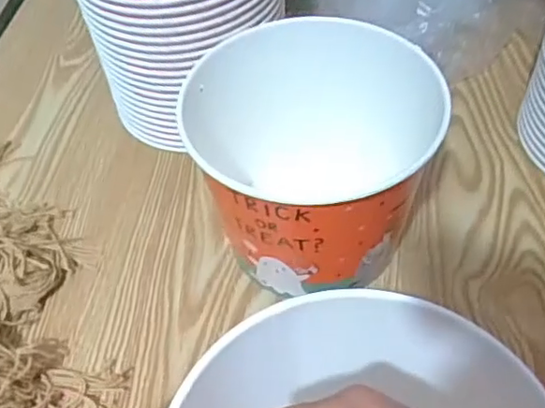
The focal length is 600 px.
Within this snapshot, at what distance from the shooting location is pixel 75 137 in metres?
0.555

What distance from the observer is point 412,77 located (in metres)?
0.376

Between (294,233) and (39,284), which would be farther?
(39,284)

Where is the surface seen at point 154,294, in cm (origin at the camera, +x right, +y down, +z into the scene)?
(-8.8, 6.7, 44.2)

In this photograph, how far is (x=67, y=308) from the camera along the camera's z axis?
1.439 ft

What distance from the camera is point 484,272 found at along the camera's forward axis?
43.5cm

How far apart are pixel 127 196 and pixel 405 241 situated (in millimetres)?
231

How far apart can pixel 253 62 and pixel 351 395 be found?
253 millimetres

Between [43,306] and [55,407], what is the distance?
83mm

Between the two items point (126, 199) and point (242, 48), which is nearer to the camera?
point (242, 48)

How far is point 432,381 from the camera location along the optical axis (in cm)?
29.9

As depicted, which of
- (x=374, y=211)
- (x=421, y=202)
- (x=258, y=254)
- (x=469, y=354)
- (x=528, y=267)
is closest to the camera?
(x=469, y=354)

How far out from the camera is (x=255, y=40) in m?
0.397

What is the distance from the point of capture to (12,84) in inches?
23.96

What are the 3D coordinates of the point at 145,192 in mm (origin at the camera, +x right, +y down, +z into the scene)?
(-107, -10, 507)

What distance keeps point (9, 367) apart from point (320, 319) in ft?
0.673

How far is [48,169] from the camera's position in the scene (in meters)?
0.531

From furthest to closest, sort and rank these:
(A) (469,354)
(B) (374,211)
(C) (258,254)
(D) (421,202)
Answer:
(D) (421,202)
(C) (258,254)
(B) (374,211)
(A) (469,354)

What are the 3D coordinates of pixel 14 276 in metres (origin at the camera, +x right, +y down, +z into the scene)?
(-0.180, 0.051, 0.418)

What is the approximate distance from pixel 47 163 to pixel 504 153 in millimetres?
400

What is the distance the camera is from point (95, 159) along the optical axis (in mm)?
535

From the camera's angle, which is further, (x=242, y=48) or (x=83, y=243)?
(x=83, y=243)
